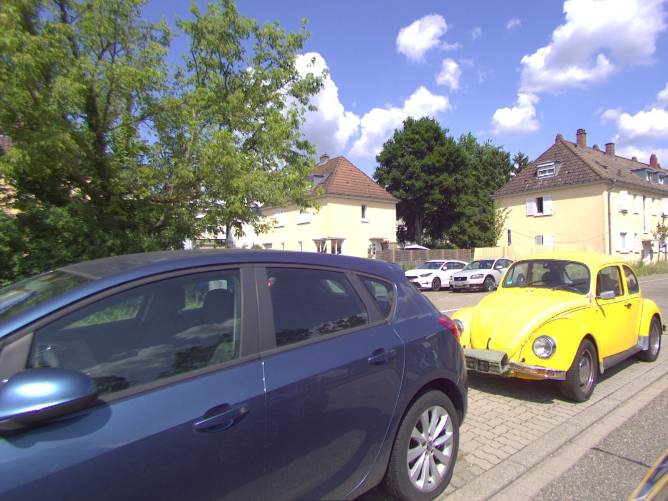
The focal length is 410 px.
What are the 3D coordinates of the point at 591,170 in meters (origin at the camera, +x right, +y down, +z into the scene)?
(18.49, -5.50, 29.06)

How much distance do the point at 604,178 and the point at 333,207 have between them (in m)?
19.4

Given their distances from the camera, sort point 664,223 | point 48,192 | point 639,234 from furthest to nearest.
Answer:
1. point 639,234
2. point 664,223
3. point 48,192

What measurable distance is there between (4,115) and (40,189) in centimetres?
364

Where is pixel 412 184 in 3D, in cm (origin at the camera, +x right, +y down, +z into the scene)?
(704, -566, 3656)

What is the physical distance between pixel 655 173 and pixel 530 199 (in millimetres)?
12526

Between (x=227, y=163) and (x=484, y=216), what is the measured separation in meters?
45.3

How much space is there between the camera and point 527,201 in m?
32.9

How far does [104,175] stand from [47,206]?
188cm

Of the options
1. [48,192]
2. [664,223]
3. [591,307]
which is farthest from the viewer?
[664,223]

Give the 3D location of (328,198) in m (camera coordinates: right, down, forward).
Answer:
(-0.39, -3.93, 32.71)

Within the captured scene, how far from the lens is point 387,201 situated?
3644 centimetres

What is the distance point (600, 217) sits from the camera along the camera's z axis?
92.9 feet

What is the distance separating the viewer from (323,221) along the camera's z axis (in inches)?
1307

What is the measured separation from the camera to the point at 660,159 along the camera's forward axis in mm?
41584

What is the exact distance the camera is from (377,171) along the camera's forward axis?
39476 mm

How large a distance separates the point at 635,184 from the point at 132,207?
110 feet

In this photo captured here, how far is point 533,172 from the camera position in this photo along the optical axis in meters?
33.4

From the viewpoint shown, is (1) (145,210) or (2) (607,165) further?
(2) (607,165)

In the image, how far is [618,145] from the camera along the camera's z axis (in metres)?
36.1

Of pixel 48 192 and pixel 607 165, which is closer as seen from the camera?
pixel 48 192

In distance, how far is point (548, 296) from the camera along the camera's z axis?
15.0 feet

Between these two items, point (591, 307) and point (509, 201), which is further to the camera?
point (509, 201)
